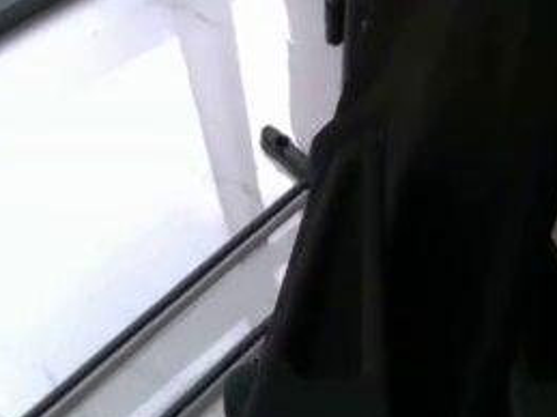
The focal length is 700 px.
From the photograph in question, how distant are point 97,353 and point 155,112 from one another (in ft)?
1.500

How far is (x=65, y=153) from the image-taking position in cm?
128.8

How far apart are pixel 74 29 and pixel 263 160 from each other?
1.574 ft

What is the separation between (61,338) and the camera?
113.5cm

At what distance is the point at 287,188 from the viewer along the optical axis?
1.247m

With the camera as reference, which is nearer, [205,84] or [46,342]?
[46,342]

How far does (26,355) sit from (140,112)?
0.467m

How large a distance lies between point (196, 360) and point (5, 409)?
0.921ft

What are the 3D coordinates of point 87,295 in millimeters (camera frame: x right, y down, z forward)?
(-300, 138, 1166)

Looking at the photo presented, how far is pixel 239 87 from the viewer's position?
135.1cm

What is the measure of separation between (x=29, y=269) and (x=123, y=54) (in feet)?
1.493

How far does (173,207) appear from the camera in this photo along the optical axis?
1.236 metres

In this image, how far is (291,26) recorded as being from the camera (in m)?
1.420

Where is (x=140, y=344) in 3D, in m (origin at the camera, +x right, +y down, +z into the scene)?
(-0.208, 0.211, 1.127)

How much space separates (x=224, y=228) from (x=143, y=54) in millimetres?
411

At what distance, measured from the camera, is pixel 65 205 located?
4.070 feet

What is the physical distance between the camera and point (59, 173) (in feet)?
4.168

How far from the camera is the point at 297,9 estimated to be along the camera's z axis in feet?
4.728

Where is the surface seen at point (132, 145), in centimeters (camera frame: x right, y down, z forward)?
(-25.7, -11.5, 129.5)
